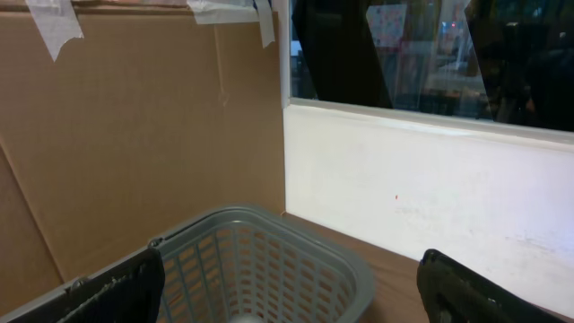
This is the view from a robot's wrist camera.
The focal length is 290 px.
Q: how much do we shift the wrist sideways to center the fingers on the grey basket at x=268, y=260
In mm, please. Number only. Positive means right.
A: -35
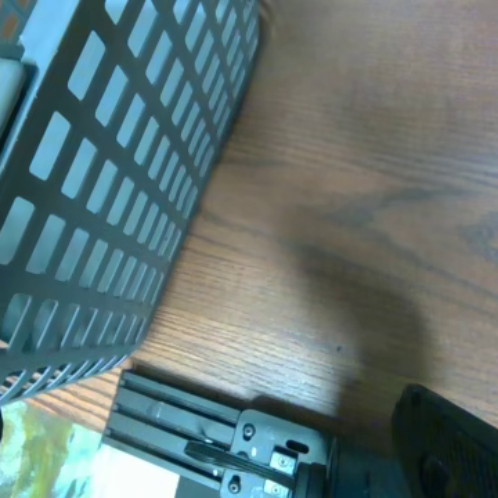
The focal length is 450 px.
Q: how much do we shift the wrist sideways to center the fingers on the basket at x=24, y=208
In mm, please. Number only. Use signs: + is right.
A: -56
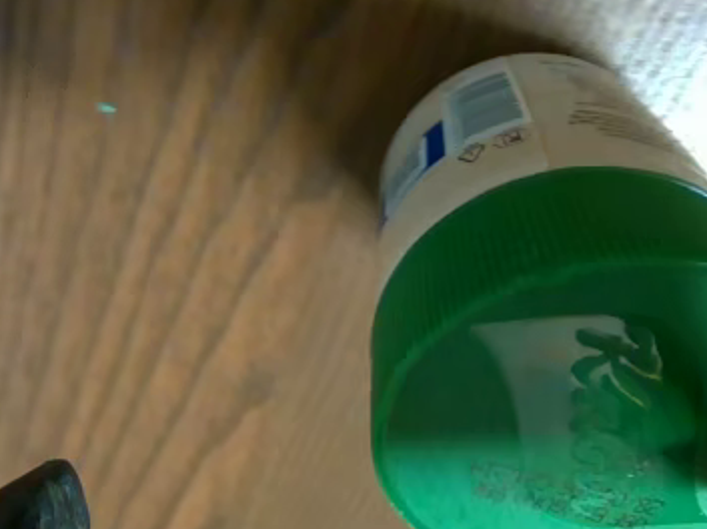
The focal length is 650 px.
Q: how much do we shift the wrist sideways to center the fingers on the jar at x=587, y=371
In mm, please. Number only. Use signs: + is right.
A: 26
